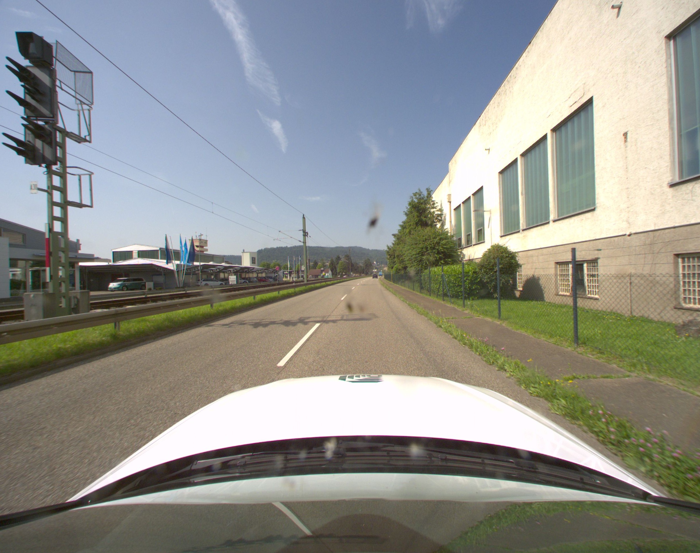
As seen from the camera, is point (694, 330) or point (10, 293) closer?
point (694, 330)

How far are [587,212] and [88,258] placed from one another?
37542 millimetres

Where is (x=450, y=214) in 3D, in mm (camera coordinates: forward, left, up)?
(25972, -9986, 6089)

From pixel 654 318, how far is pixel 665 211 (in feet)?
9.62

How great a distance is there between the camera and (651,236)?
23.9 feet

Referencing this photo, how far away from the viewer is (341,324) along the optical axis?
8088 millimetres

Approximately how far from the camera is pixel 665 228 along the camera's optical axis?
22.7 feet

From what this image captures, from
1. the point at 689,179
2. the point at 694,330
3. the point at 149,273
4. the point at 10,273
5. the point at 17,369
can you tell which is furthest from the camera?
the point at 149,273

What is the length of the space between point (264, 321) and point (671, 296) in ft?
38.4

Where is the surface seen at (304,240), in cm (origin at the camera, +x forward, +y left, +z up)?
(3655, 620, 487)

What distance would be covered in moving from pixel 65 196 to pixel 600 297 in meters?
16.9

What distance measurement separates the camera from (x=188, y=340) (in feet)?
21.3

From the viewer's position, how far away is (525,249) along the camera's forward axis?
13.5 metres

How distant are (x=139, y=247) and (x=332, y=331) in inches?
2559

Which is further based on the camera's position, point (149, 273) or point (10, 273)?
point (149, 273)

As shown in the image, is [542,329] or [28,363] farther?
[542,329]

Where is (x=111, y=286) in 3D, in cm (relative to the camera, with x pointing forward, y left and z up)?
(3743, 3272, -131)

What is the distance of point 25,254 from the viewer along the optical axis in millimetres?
21948

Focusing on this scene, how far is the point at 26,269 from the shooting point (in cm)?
2293

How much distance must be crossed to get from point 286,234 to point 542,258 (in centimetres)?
3087

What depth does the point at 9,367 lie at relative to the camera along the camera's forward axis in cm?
420

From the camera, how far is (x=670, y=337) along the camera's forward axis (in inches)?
195

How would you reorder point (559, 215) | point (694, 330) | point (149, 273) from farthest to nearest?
point (149, 273), point (559, 215), point (694, 330)
